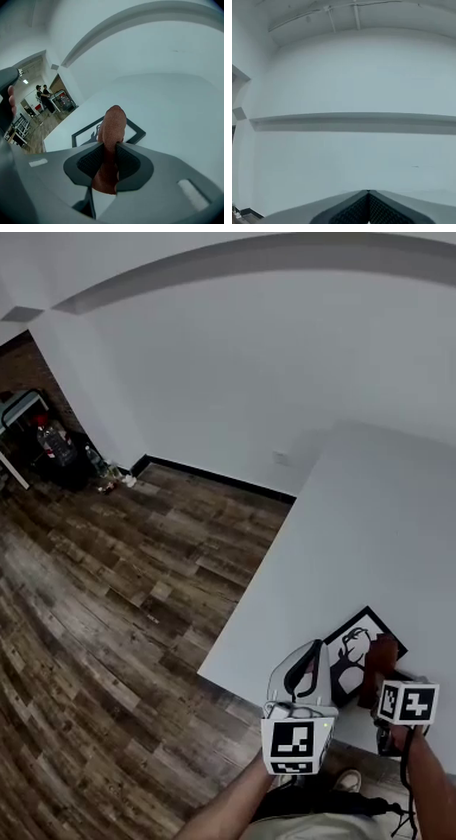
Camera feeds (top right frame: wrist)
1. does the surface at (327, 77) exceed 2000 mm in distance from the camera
no
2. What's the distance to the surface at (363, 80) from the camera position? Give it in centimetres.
109.1
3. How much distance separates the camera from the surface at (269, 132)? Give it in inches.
54.1
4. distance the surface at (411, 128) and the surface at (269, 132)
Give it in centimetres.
174.0
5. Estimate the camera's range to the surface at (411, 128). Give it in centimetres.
89.0
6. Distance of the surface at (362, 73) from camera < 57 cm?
no
